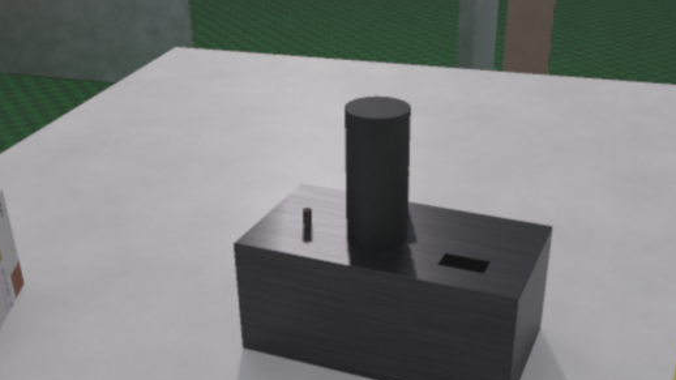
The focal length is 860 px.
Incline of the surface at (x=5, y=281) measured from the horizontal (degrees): 90 degrees
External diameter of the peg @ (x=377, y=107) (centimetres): 3 cm
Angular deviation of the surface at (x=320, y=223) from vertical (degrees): 90 degrees
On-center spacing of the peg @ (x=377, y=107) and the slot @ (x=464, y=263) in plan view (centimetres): 5 cm
